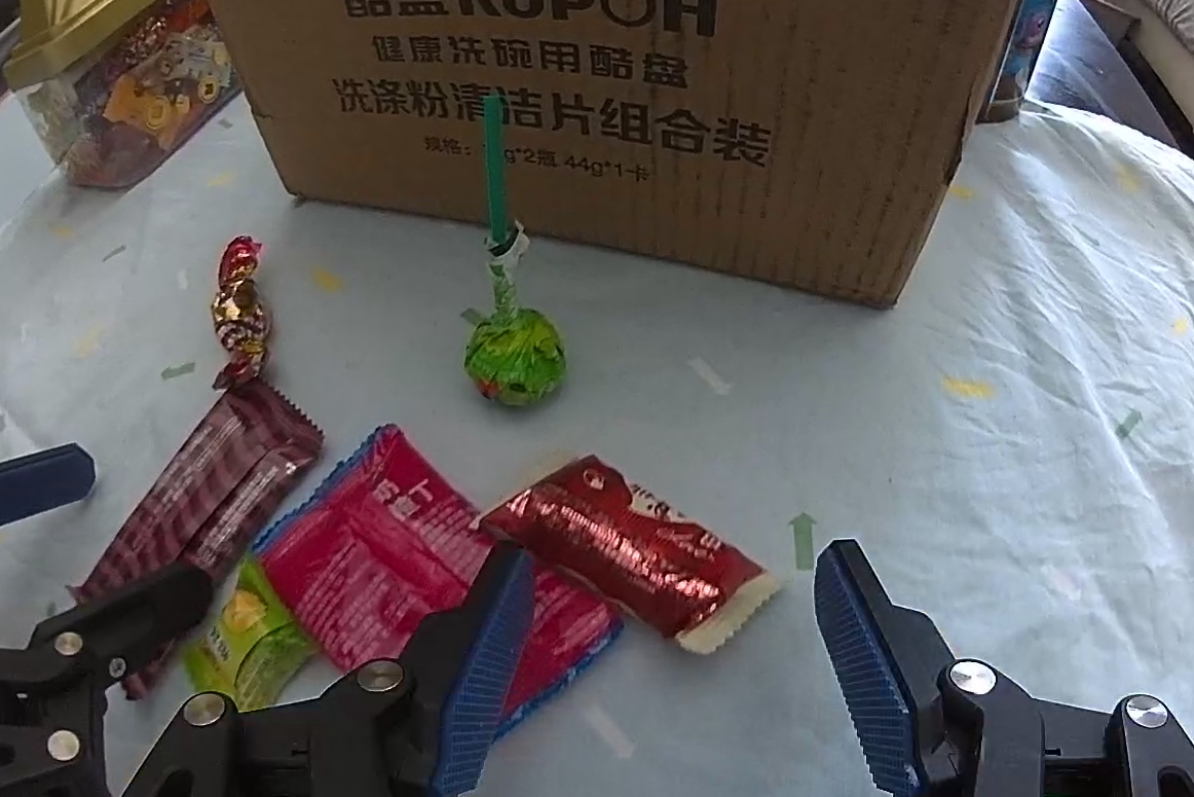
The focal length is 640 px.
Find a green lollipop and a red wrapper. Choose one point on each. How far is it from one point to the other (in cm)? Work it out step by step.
Green lollipop: at (514, 354), depth ≈ 15.1 cm
Red wrapper: at (589, 520), depth ≈ 12.7 cm
Offset in the image plane ≈ 4.1 cm
Depth offset = 15.1 - 12.7 = 2.4 cm
Straight-line distance = sqrt(offset in the image plane^2 + depth offset^2) = sqrt(4.1^2 + 2.4^2) = 4.8 cm
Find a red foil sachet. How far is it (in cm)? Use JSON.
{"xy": [240, 461], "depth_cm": 14.4}
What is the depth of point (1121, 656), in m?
0.125
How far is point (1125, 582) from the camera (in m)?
0.137
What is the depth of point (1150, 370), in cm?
17.9
